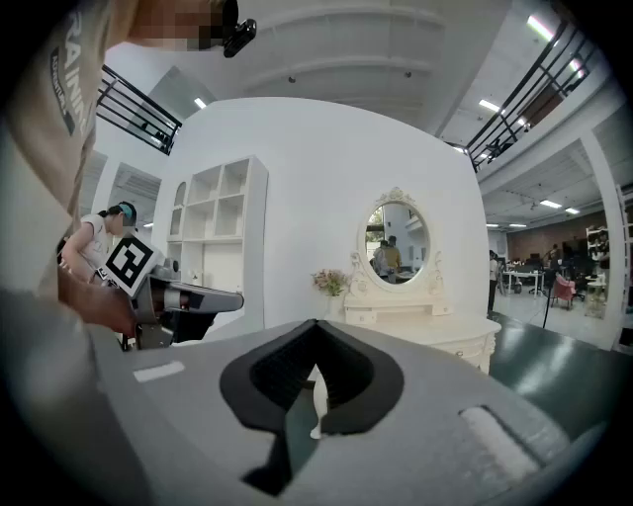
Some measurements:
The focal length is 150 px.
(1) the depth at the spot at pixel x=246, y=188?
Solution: 37.5in
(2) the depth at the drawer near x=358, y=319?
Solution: 30.0in
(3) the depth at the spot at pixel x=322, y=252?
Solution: 41.5in
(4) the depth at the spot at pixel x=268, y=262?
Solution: 44.4in
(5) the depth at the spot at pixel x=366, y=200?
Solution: 40.5in
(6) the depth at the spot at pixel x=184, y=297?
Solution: 6.1in
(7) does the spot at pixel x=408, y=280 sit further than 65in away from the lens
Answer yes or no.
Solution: No
